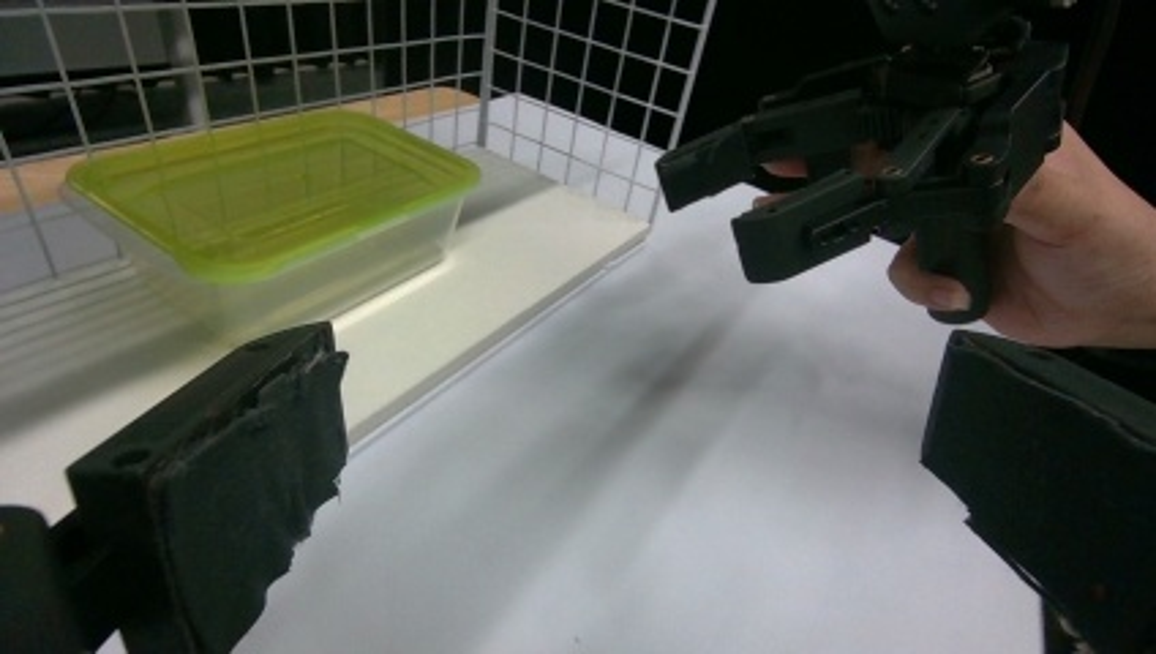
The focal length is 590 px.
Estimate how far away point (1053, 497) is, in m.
0.071
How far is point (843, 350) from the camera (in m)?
0.360
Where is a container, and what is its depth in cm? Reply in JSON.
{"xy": [303, 241], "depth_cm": 22.8}
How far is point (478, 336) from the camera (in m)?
0.283
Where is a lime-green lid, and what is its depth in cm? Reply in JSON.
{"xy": [246, 197], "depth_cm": 29.1}
